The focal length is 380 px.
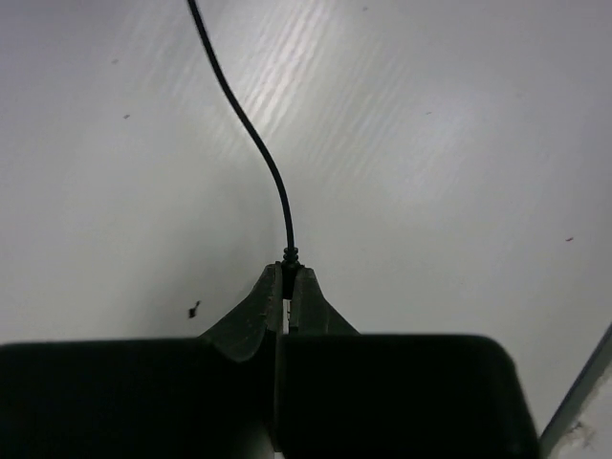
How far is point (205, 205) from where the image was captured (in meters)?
0.170

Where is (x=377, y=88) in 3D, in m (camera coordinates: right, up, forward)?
(0.032, 0.066, 0.175)

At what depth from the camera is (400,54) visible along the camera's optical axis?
0.174 meters

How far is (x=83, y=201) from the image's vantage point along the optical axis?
0.161 metres

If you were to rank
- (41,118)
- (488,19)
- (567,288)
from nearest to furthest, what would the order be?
(41,118)
(488,19)
(567,288)

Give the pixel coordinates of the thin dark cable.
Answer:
(251, 129)

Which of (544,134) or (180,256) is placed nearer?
(180,256)

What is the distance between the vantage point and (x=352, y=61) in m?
0.171

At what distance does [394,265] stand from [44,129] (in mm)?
168

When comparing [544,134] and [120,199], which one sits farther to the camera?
[544,134]

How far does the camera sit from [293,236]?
0.172m

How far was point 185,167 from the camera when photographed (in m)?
0.166

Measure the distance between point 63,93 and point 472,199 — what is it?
194mm

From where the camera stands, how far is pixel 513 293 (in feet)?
0.666

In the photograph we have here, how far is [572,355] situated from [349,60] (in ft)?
0.678

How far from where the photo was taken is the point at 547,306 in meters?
0.208

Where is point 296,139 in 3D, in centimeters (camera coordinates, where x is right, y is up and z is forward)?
(-0.6, 4.2, 17.2)

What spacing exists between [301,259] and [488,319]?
0.358ft
